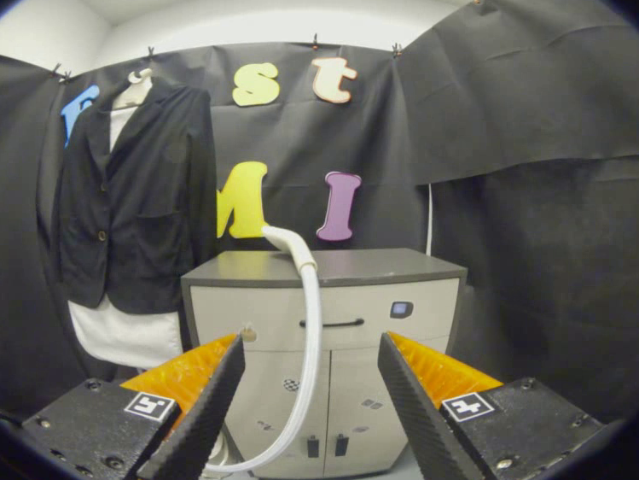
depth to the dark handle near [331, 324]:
17.9 in
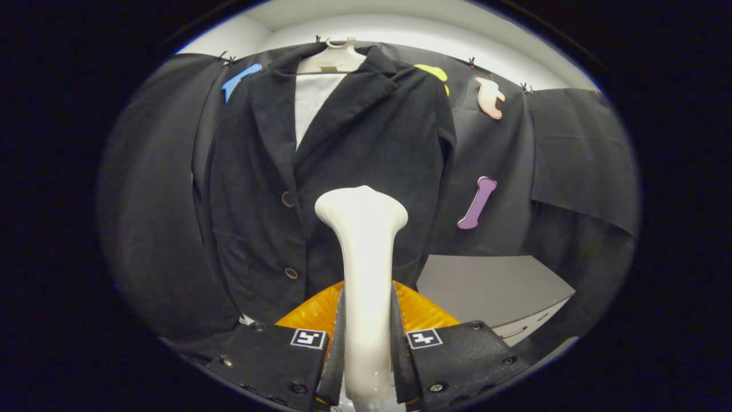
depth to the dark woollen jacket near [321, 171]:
8.9 in
